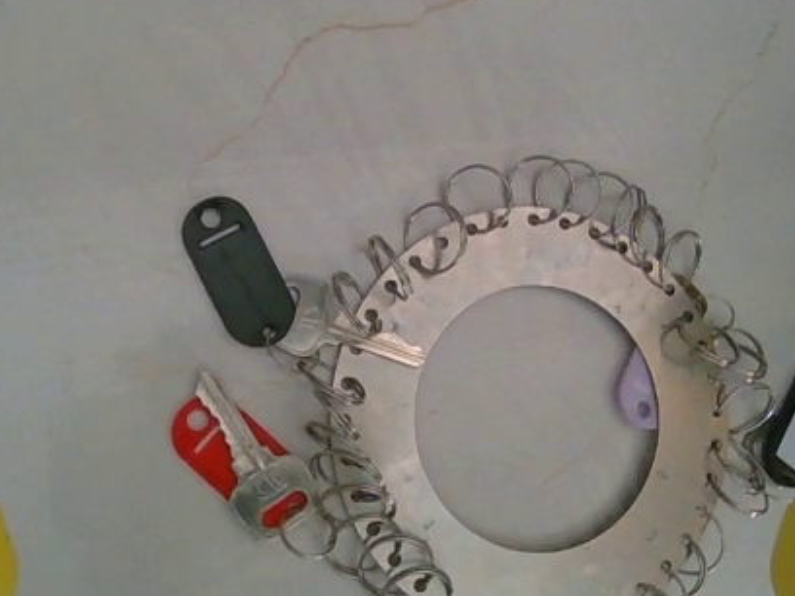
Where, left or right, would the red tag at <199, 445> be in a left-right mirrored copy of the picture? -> Right
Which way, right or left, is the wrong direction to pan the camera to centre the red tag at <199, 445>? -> Right
